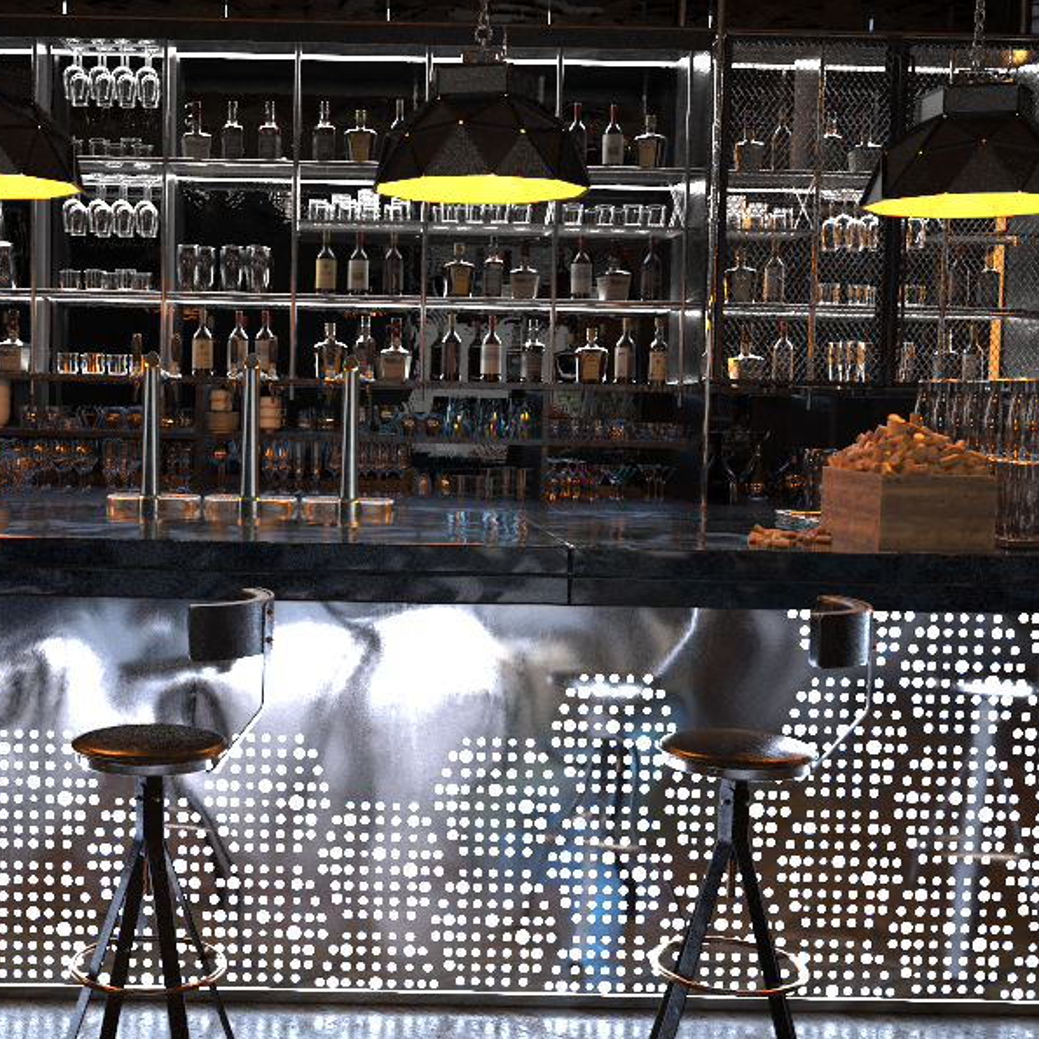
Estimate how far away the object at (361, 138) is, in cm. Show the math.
Endpoints: (361, 108), (361, 162)
Real size ≈ 23.8 cm
Size in pixels = 162 − 108 = 54 px
Focal length ≈ 1550 px
Depth = focal length × real size ÷ size in pixels = 1550 × 23.8 ÷ 54 = 683.1 cm
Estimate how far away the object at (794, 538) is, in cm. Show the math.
Endpoints: (746, 537), (830, 539)
Real size ≈ 21.3 cm
Size in pixels = √((830 − 746)² + (539 − 537)²) = 84 px
Depth = focal length × real size ÷ size in pixels = 1550 × 21.3 ÷ 84 = 393.0 cm
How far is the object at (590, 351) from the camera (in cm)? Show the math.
Endpoints: (591, 325), (591, 383)
Real size ≈ 25.8 cm
Size in pixels = 383 − 325 = 58 px
Depth = focal length × real size ÷ size in pixels = 1550 × 25.8 ÷ 58 = 689.5 cm
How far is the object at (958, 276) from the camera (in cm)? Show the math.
Endpoints: (961, 244), (957, 308)
Real size ≈ 28.0 cm
Size in pixels = √((961 − 957)² + (308 − 244)²) = 64 px
Depth = focal length × real size ÷ size in pixels = 1550 × 28.0 ÷ 64 = 678.1 cm
